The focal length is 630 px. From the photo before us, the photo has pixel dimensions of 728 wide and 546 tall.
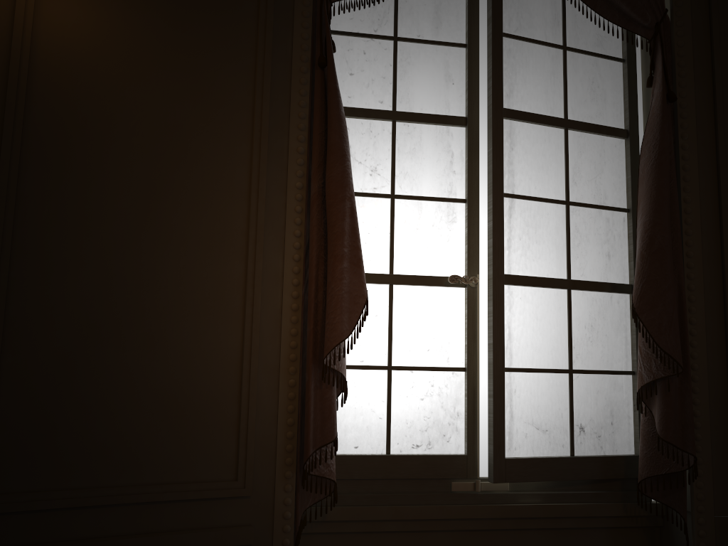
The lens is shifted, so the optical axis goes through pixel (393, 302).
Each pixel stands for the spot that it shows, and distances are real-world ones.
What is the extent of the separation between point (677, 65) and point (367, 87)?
3.70ft

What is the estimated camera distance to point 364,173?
2324mm

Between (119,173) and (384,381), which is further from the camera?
(384,381)

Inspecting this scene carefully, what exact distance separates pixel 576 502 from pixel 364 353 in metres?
0.93

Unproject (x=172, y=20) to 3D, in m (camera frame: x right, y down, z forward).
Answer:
(-0.66, -0.85, 1.90)

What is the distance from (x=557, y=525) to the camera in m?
2.25

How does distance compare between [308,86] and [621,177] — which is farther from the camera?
[621,177]

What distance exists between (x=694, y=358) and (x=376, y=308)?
1.10 m

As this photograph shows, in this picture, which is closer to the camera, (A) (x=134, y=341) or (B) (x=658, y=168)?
(A) (x=134, y=341)

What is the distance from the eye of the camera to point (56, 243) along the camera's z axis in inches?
66.1

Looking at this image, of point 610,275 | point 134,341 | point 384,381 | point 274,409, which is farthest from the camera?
point 610,275

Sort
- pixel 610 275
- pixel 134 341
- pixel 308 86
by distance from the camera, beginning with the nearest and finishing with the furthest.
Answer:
pixel 134 341, pixel 308 86, pixel 610 275

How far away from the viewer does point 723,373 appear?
2133 millimetres

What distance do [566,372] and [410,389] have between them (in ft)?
1.86

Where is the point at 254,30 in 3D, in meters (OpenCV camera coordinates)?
(-0.44, -0.87, 2.01)

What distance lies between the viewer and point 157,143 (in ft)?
6.03

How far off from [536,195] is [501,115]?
32 cm

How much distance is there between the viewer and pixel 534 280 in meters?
2.28

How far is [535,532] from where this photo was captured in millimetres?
2260

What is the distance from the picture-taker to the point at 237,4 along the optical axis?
6.53 ft

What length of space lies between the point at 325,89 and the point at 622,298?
1.34 metres

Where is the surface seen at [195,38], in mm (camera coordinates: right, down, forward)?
(-602, -806, 1923)

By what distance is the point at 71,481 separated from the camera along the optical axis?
5.39ft
